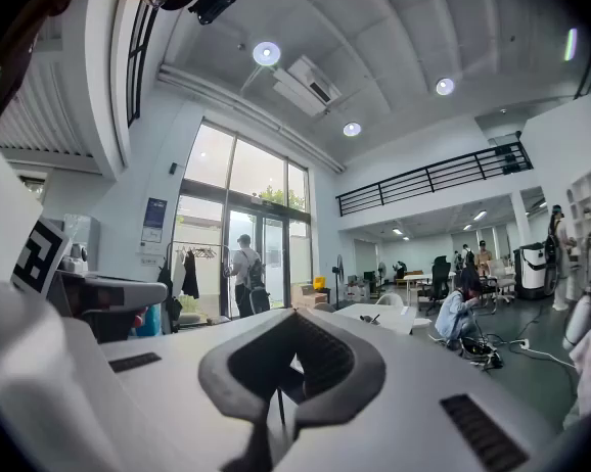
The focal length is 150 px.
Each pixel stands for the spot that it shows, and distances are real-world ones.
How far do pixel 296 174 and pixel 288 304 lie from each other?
385.4 cm

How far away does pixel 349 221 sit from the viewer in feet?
15.938

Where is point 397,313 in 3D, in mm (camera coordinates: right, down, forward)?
(812, 624, 1029)

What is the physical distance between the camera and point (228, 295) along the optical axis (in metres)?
2.709

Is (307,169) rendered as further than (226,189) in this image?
Yes

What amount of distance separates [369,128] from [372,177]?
1.949m

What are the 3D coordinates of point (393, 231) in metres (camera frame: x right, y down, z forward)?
(3.864, -0.181, 5.505)

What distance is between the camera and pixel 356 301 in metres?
4.150

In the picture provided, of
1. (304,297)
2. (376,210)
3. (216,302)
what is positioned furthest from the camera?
(376,210)

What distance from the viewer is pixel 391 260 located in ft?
21.697

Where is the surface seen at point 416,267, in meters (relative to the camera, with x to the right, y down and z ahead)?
(5.450, 1.420, 5.819)

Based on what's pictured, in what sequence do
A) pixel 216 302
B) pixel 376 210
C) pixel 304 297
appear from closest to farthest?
pixel 216 302, pixel 304 297, pixel 376 210

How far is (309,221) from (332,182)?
6.427 feet

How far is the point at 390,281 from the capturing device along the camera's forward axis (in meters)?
6.666

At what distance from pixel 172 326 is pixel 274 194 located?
3.550 m

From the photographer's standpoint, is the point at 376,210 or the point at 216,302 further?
the point at 376,210

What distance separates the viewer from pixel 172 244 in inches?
86.07

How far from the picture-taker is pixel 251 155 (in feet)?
12.117

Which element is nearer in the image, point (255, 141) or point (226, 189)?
point (226, 189)

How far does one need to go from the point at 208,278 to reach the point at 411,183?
17.774 ft

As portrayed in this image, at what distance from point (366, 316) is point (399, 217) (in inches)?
149.92

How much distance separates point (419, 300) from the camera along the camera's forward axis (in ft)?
10.532

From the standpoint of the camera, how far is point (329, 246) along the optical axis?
4666mm
